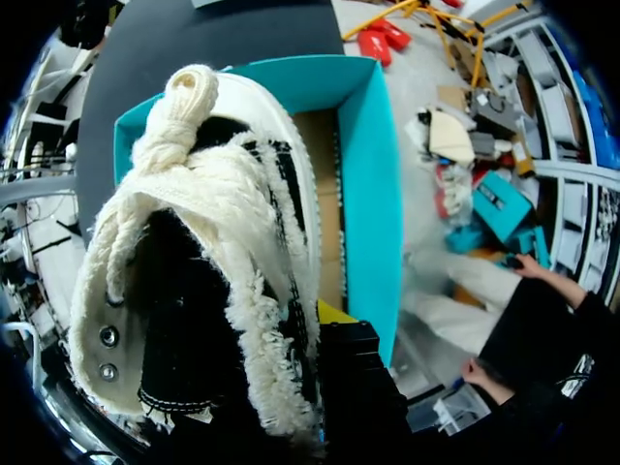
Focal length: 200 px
Measured from the camera, the closer of the spot at pixel (461, 232) and the open shoebox at (373, 194) is the open shoebox at (373, 194).
Of the spot at pixel (413, 269) and the spot at pixel (327, 101), the camera is closer to the spot at pixel (327, 101).
The range from the camera to the spot at pixel (355, 329) is 0.08m.
Measured point to point, the open shoebox at (373, 194) and the spot at pixel (424, 347) are 1.21m apart.
The actual distance between the spot at pixel (414, 250) and the spot at pixel (355, 329) is close to 1.20m.
The distance separating the spot at pixel (461, 232) and the spot at pixel (413, 269) is roughly 0.43m.
The camera sees the spot at pixel (424, 347) at a depth of 0.95m.
